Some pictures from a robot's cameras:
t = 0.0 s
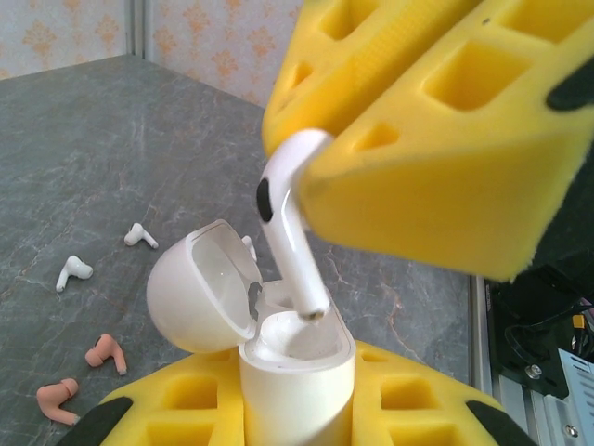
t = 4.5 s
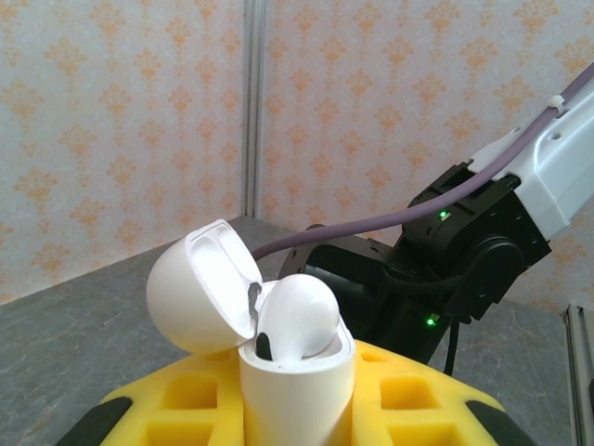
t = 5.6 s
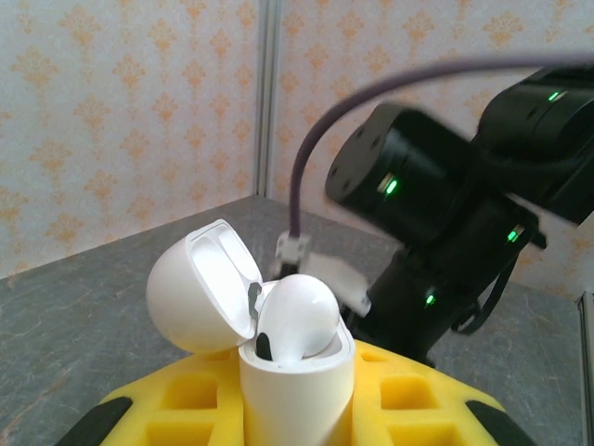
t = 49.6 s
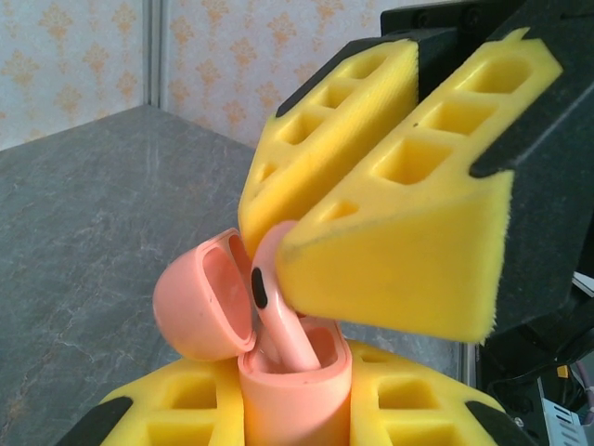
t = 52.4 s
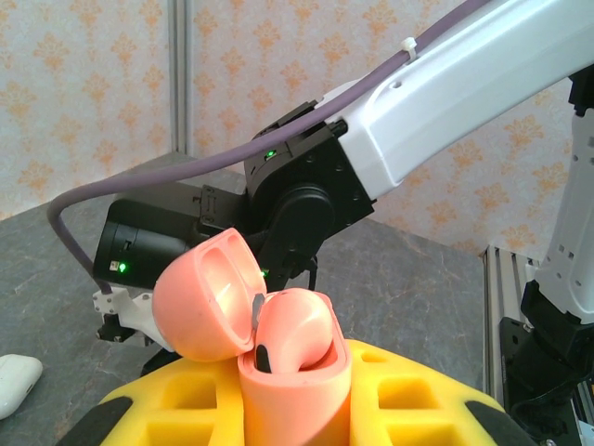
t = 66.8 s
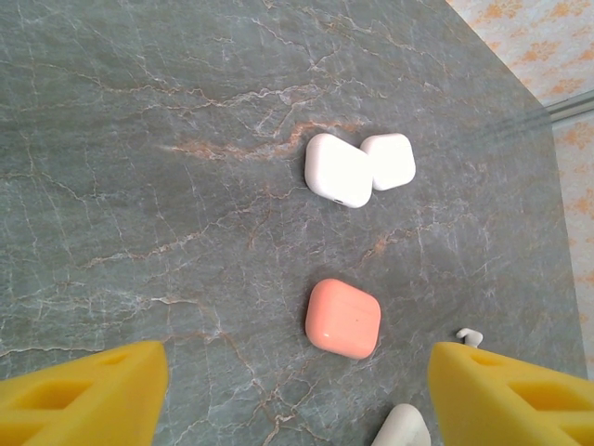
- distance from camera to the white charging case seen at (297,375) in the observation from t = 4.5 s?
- About 6cm
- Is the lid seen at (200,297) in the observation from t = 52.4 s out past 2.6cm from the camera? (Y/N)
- Y
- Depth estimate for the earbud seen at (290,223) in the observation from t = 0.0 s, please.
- About 6cm
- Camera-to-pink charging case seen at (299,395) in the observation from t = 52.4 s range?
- About 6cm
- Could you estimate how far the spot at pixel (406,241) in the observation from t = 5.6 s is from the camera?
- About 21cm
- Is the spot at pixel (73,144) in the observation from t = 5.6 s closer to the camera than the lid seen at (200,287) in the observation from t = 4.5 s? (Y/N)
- N
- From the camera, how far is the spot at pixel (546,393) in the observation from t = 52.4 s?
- About 40cm
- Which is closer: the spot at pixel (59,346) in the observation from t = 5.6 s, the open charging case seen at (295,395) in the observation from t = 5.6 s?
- The open charging case seen at (295,395) in the observation from t = 5.6 s
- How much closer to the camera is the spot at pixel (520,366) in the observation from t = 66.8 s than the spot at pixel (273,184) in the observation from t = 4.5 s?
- 87cm
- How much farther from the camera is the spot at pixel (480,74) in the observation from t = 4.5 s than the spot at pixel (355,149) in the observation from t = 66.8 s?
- 37cm
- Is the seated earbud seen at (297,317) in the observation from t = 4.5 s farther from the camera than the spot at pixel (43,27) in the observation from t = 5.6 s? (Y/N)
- N
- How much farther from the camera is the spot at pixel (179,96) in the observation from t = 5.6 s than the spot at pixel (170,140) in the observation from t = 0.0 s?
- 20cm
